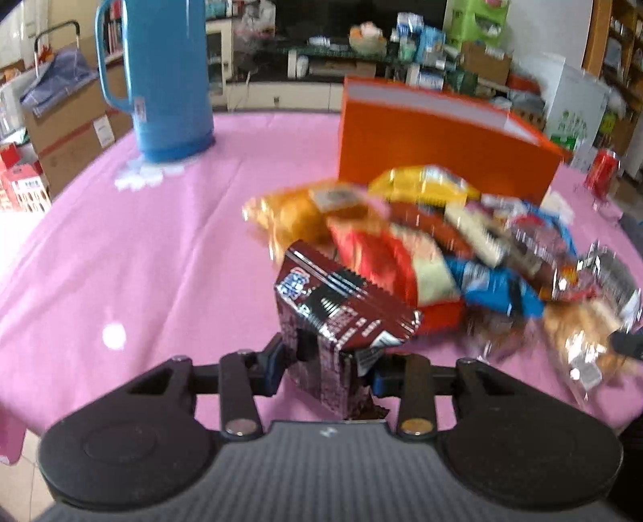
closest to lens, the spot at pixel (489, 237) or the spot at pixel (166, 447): spot at pixel (166, 447)
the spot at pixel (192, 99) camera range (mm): 335
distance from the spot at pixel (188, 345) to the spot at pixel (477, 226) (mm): 221
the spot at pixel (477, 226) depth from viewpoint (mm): 197
